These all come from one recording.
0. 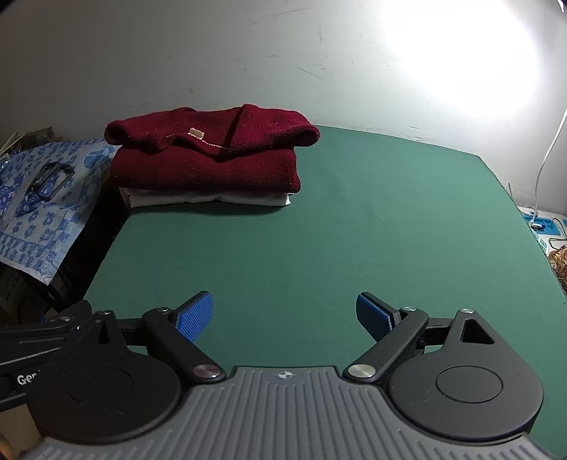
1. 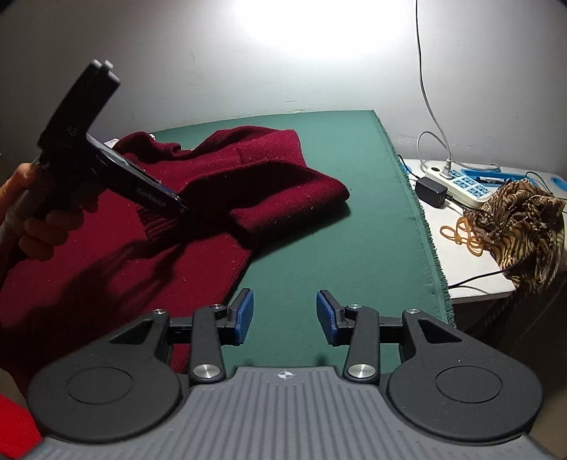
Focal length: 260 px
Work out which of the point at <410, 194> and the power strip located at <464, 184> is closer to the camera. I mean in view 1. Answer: point at <410, 194>
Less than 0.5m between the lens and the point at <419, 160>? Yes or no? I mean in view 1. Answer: No.
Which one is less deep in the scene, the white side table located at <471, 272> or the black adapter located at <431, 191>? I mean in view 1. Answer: white side table
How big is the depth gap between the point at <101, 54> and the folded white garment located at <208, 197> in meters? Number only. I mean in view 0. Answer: 0.068
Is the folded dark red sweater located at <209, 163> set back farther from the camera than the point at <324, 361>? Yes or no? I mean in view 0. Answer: Yes.
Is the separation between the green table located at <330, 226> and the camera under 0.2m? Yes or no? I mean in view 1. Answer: No.
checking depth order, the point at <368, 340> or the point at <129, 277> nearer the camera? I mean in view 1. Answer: point at <368, 340>
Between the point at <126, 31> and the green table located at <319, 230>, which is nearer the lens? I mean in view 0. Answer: green table located at <319, 230>
